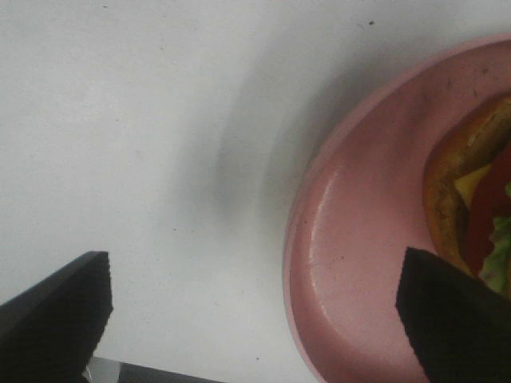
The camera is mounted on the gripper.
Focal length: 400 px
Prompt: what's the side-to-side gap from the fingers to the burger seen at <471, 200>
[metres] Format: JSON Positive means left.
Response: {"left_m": -0.088}

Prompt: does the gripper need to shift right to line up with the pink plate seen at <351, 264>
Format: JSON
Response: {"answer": true}

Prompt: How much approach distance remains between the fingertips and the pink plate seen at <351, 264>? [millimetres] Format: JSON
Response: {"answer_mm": 86}

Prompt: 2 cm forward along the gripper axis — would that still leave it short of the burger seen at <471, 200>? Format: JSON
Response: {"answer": true}

